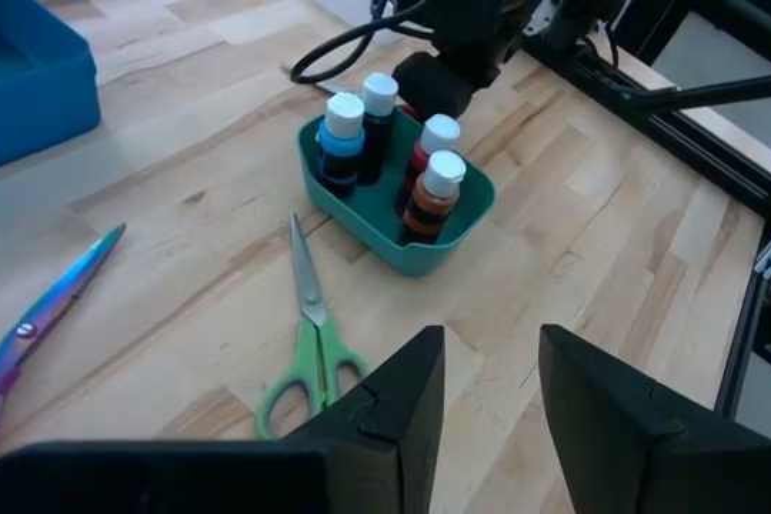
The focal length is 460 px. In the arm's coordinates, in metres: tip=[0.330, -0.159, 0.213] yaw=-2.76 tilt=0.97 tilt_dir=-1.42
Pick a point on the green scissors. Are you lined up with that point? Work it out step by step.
Green scissors: pixel (323, 350)
Spot straight below the gripper: (355, 480)
Gap right in the image ≈ -0.033 m
Gap up in the image ≈ 0.081 m
Image right, in the arm's axes = (cos(yaw), sin(yaw)) = (cos(-2.76), sin(-2.76)) = (-0.928, -0.372)
Image up, in the arm's axes = (-sin(yaw), cos(yaw)) = (0.372, -0.928)
Move = gap right * image right + gap up * image up = -0.033 * (-0.928, -0.372) + 0.081 * (0.372, -0.928) = (0.061, -0.063) m
Target = tip + move = (0.330, -0.159) + (0.061, -0.063) = (0.391, -0.222) m
Distance to move = sqrt(0.061^2 + (-0.063)^2) = 0.088 m
Lined up (within 0.02 m)? 0.088 >= 0.02, so no
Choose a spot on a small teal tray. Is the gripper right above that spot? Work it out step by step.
Small teal tray: pixel (417, 256)
Spot straight below the gripper: (355, 480)
Gap right in the image ≈ 0.023 m
Gap up in the image ≈ 0.151 m
Image right, in the arm's axes = (cos(yaw), sin(yaw)) = (cos(-2.76), sin(-2.76)) = (-0.928, -0.372)
Image up, in the arm's axes = (-sin(yaw), cos(yaw)) = (0.372, -0.928)
Move = gap right * image right + gap up * image up = 0.023 * (-0.928, -0.372) + 0.151 * (0.372, -0.928) = (0.035, -0.149) m
Target = tip + move = (0.330, -0.159) + (0.035, -0.149) = (0.365, -0.308) m
Distance to move = sqrt(0.035^2 + (-0.149)^2) = 0.153 m
Lined up (within 0.02 m)? 0.153 >= 0.02, so no
